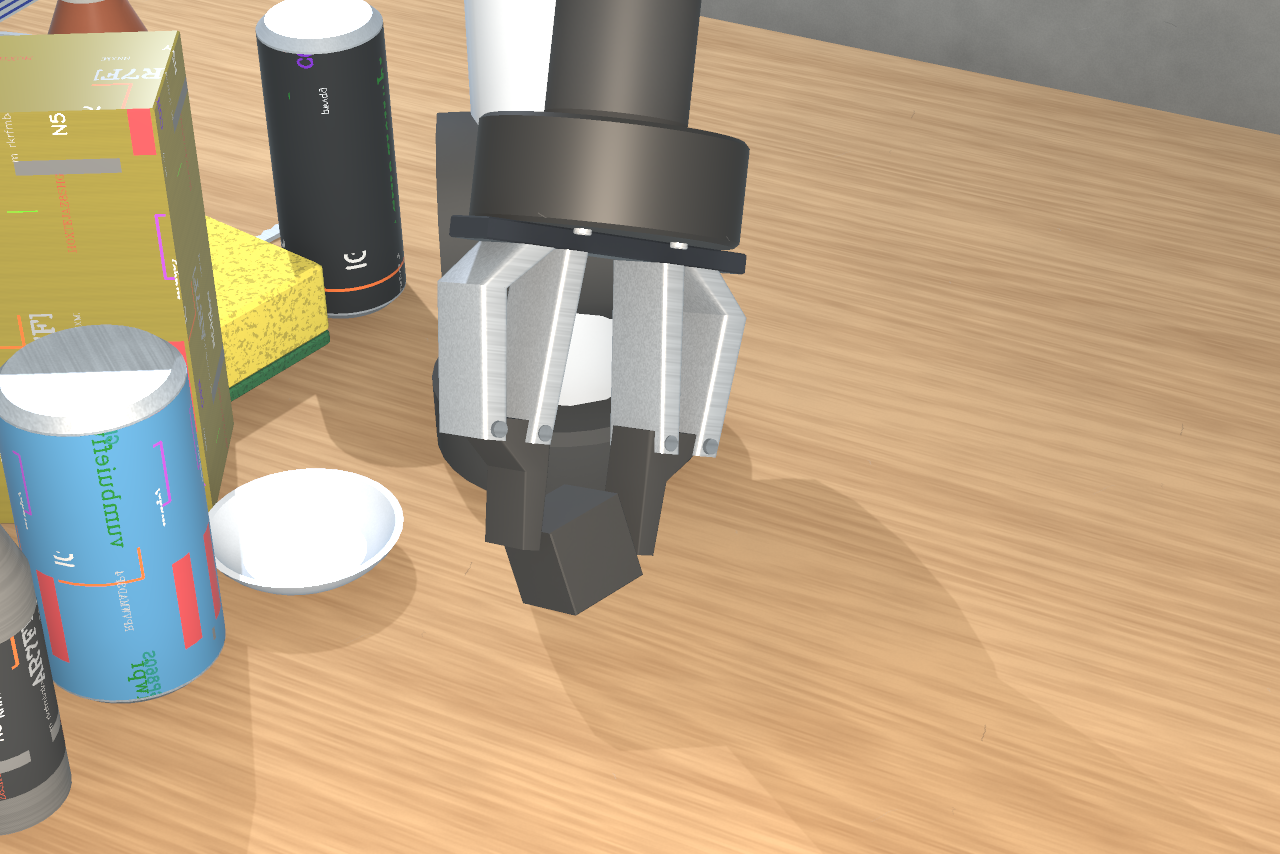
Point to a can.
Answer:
[112, 511]

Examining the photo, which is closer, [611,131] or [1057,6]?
[611,131]

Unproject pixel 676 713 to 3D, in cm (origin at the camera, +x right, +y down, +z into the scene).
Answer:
(1.3, 10.0, 89.5)

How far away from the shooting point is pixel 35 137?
2.971 ft

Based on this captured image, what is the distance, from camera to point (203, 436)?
0.980 meters

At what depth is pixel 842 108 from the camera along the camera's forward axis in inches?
50.26

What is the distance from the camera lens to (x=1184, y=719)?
885mm

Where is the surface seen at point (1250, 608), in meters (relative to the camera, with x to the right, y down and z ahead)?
(0.223, 0.066, 0.935)

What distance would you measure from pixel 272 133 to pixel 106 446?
27.2cm

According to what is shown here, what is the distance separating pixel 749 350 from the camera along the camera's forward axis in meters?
1.091

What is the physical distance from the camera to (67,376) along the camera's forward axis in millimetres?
860

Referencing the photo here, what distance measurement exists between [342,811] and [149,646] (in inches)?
3.72

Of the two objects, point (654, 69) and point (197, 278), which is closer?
point (654, 69)

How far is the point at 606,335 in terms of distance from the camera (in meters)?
0.983

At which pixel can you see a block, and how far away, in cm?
(577, 552), 69.9 cm

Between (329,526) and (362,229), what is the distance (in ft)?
0.541

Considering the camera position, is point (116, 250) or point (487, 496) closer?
point (487, 496)

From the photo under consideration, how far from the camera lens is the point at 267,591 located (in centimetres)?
94.0

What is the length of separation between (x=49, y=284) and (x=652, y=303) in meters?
0.314
